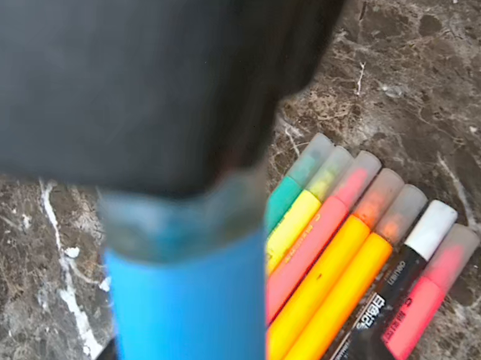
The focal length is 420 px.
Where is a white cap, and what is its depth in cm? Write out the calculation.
Position in the image: (436, 221)
Edge pixels: (416, 251), (447, 205)
Span in the image = sqrt((447 - 416)^2 + (251 - 205)^2) = 55 px
Real span ≈ 3.1 cm
Distance from the camera = focal length * real span / span in the image = 420 * 3.1 / 55 = 23.7 cm
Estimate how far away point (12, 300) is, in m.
0.31
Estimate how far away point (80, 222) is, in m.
0.32
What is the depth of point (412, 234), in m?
0.24
